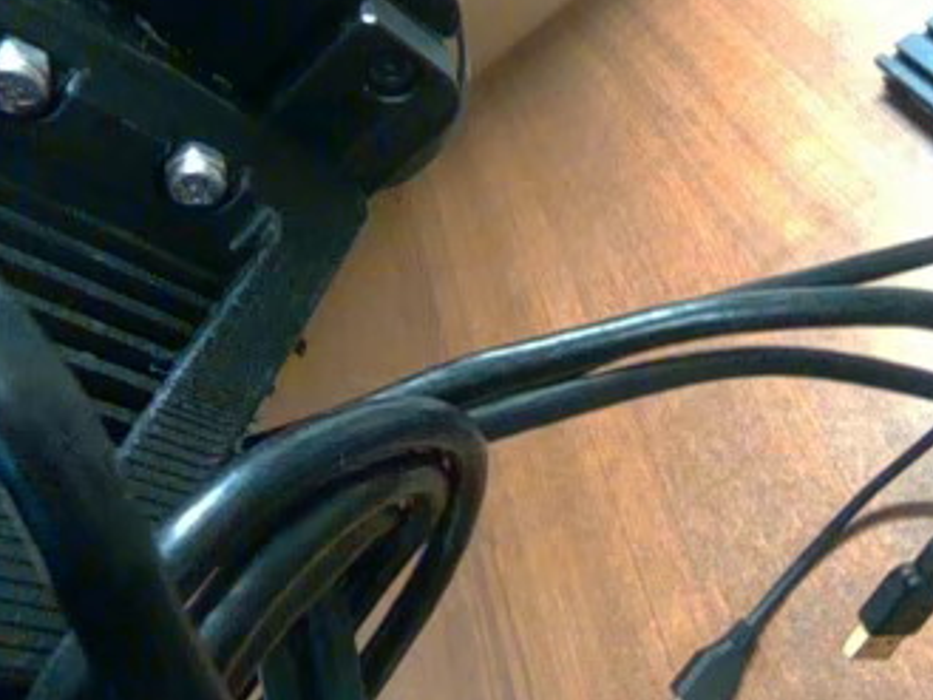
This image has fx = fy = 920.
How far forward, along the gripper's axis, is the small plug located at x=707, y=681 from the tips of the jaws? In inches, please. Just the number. 8.3
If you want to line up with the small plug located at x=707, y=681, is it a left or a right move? right
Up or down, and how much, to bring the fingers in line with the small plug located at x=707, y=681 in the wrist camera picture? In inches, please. 9.0 down
